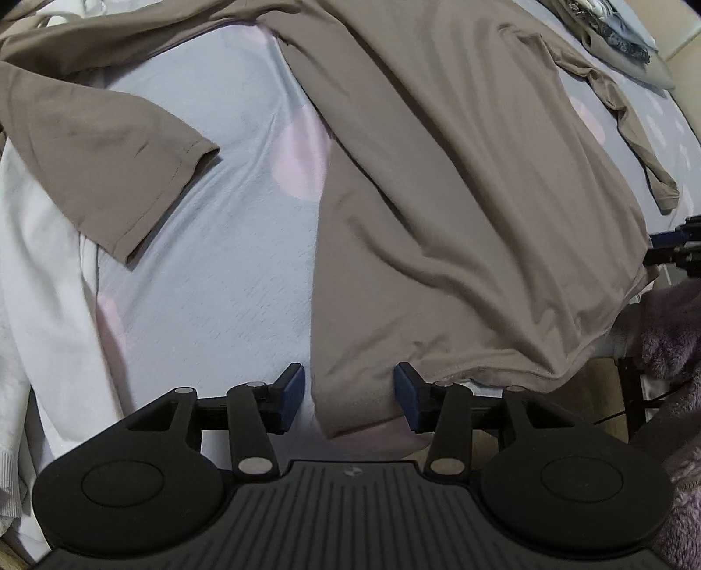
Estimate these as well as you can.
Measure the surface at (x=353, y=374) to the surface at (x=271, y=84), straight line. roughly 0.192 metres
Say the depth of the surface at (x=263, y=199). 0.171 metres from the camera.
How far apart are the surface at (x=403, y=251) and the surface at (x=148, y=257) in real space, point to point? Straight line: 0.138 metres.
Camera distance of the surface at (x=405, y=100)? 0.202 metres.
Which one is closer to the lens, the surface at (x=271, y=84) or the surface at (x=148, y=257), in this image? It looks like the surface at (x=148, y=257) is nearer.
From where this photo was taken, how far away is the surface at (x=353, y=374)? That's 0.158 metres.
